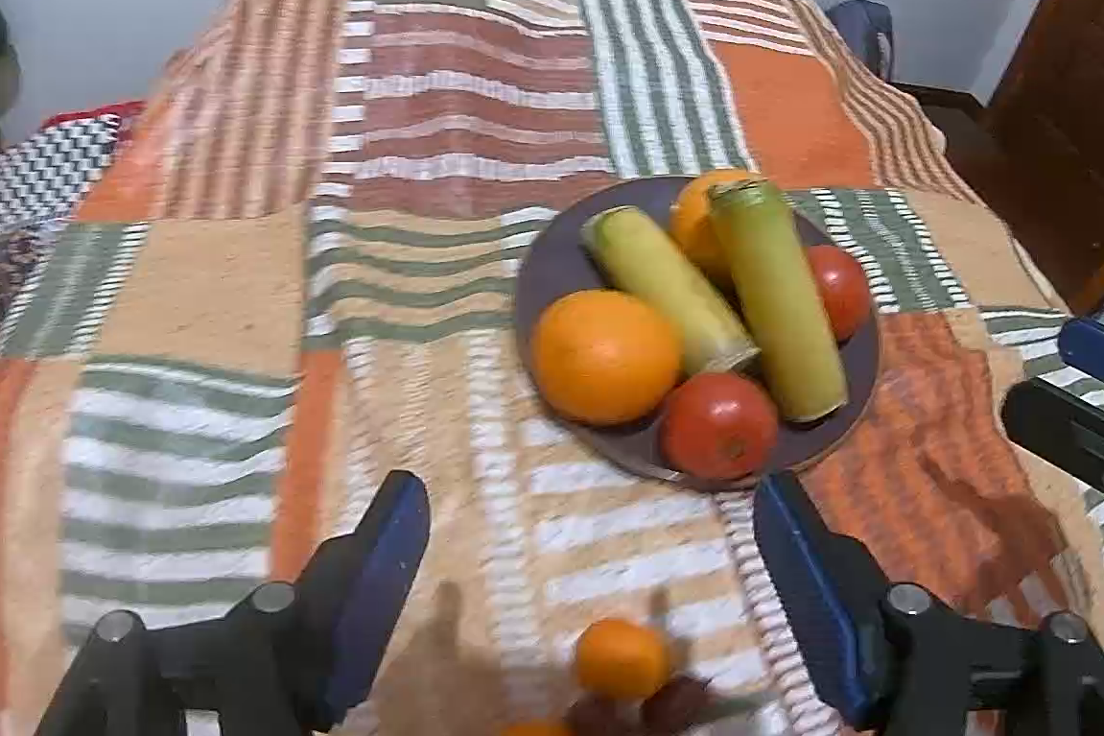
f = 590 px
<question>I'd like to know the width of the red tomato at pixel column 717, row 421. [cm] Reply in plain English.</question>
<answer>The breadth of the red tomato at pixel column 717, row 421 is about 4.7 cm.</answer>
<question>How far is it from the smaller orange at pixel column 622, row 659 over to the dark round plate at pixel column 557, row 266? [cm] Reply in plain English.</question>
<answer>The distance separating the smaller orange at pixel column 622, row 659 and the dark round plate at pixel column 557, row 266 is roughly 19.7 cm.</answer>
<question>Give the depth of the dark round plate relative to the camera. [cm] Reply in plain English.</question>
<answer>The depth of the dark round plate is 30.7 cm.</answer>
